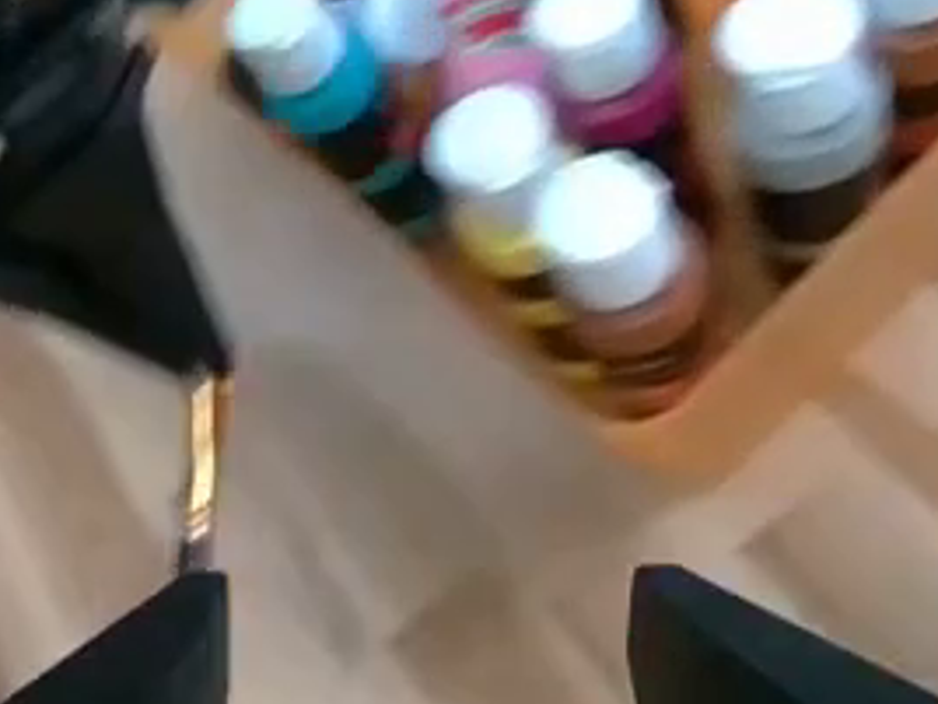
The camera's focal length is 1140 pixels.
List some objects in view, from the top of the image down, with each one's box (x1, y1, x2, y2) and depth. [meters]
- paint bottle: [424, 84, 598, 389]; 0.258 m
- paint bottle: [536, 151, 710, 417]; 0.240 m

